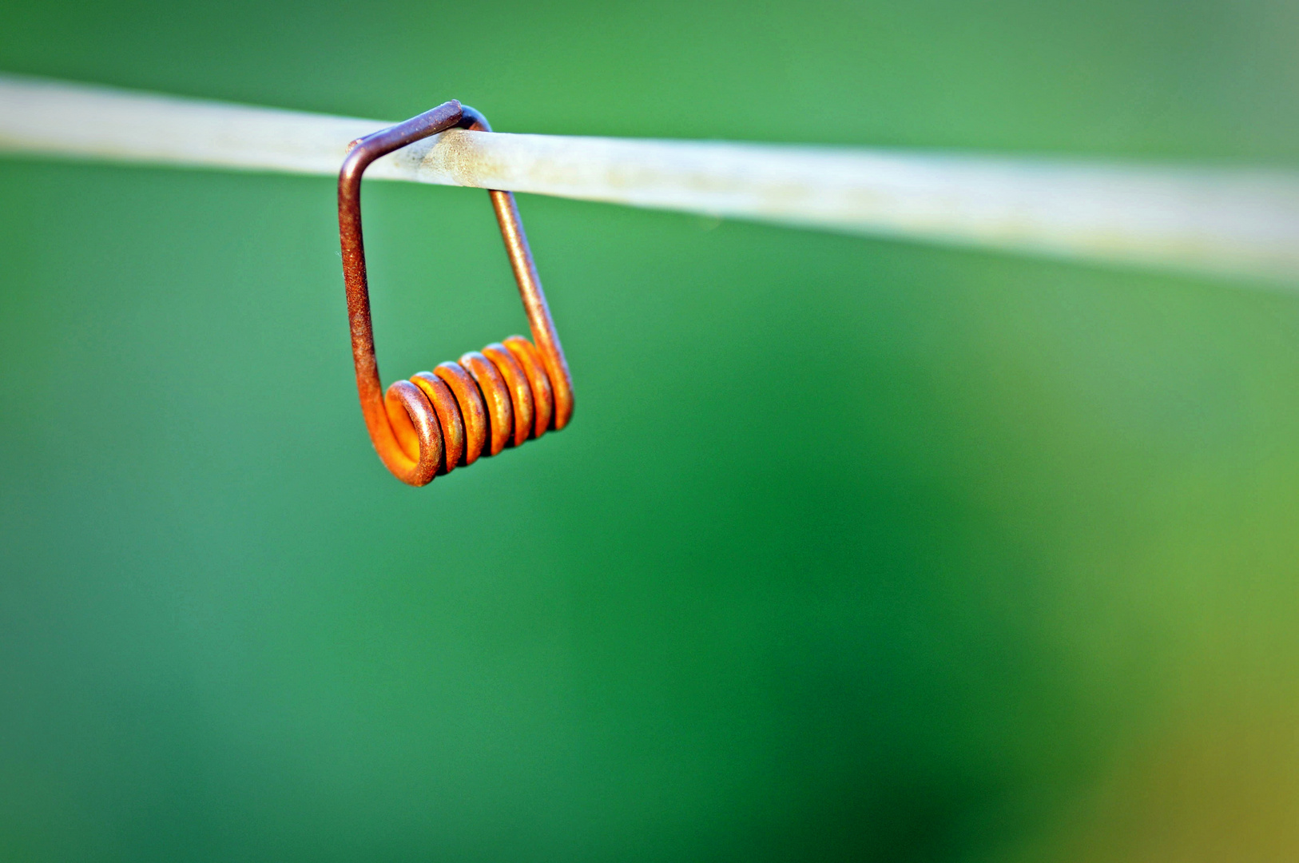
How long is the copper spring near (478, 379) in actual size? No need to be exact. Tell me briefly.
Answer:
The maximum extent of the copper spring near (478, 379) is roughly 2 centimetres.
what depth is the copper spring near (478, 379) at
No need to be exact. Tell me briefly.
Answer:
The distance between the lens and the copper spring near (478, 379) is 9 centimetres.
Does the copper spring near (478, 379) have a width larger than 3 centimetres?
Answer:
no
